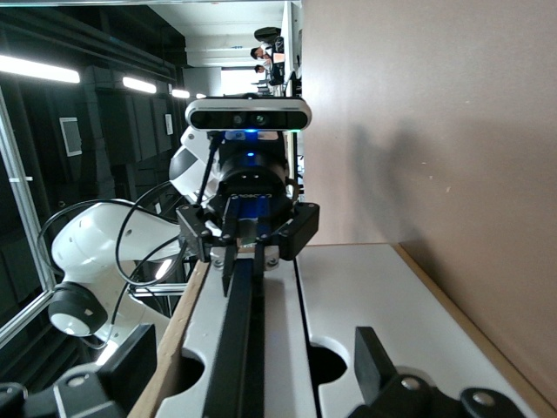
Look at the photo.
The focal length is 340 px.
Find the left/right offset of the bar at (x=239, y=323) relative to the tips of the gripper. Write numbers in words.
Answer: left: one centimetre
